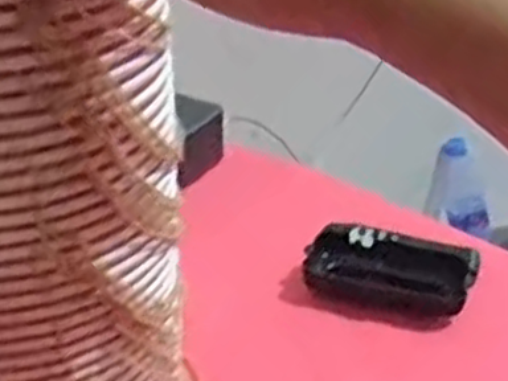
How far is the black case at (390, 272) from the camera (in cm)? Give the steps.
Endpoints: (304, 250), (473, 286)
True size ≈ 12.0 cm
Apparent size = √((473 − 304)² + (286 − 250)²) = 173 px
Focal length ≈ 940 px
Depth = focal length × true size ÷ apparent size = 940 × 12.0 ÷ 173 = 65.2 cm
